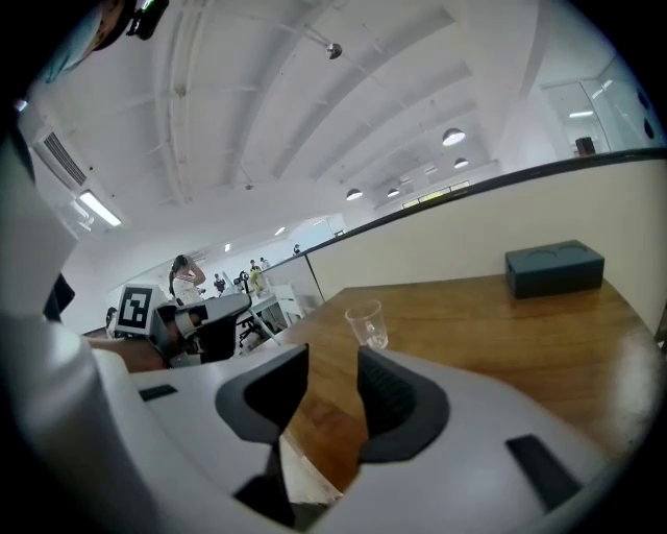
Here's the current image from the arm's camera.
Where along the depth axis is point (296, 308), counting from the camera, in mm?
1080 mm
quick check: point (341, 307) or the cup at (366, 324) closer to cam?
the cup at (366, 324)
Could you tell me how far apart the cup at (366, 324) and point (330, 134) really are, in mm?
4548 mm
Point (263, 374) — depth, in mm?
63 mm
